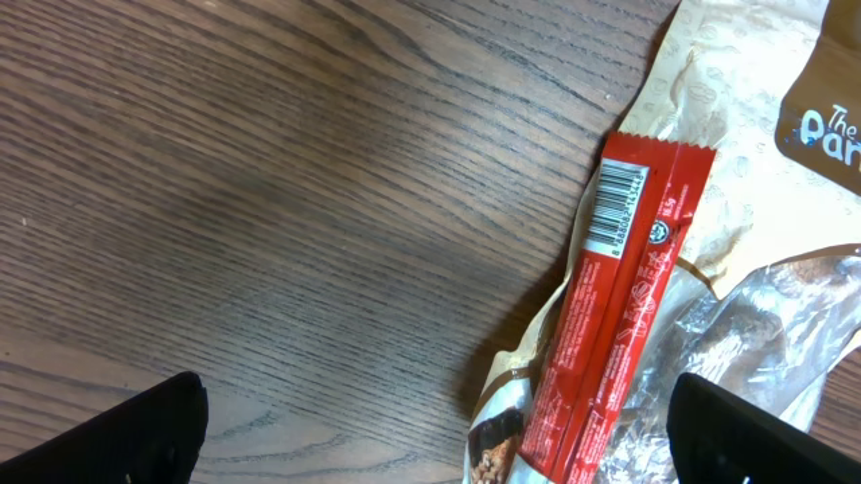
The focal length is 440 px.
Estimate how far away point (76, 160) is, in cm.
15.0
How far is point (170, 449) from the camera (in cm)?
7.9
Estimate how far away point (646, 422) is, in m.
0.09
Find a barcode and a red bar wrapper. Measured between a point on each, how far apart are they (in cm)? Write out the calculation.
Barcode: at (623, 175), depth ~ 14.9 cm
Red bar wrapper: at (653, 174), depth ~ 14.5 cm
Gap across the image ~ 0.8 cm
Depth gap = 14.9 - 14.5 = 0.4 cm
Straight-line distance = sqrt(gap across the image**2 + depth gap**2) = sqrt(0.8**2 + 0.4**2) = 0.9 cm
